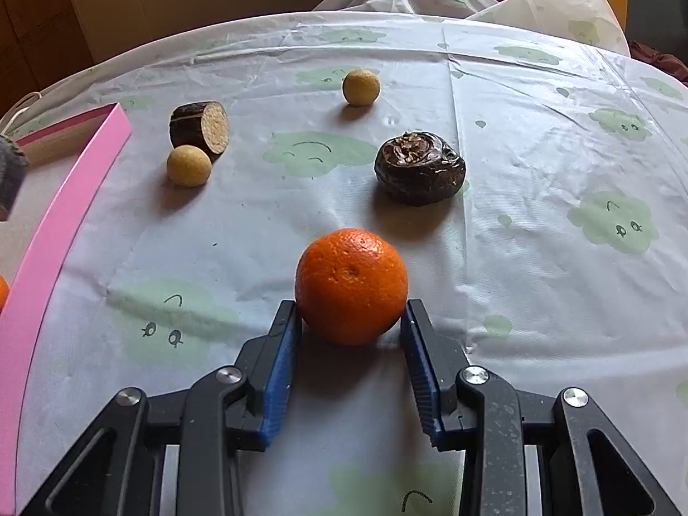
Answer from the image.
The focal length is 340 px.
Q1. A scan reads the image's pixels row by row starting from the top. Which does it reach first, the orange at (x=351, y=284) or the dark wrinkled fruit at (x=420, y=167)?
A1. The dark wrinkled fruit

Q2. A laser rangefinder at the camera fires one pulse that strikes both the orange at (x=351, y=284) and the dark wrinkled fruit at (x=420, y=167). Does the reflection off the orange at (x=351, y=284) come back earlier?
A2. Yes

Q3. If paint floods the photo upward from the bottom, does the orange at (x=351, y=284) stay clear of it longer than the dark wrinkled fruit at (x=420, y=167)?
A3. No

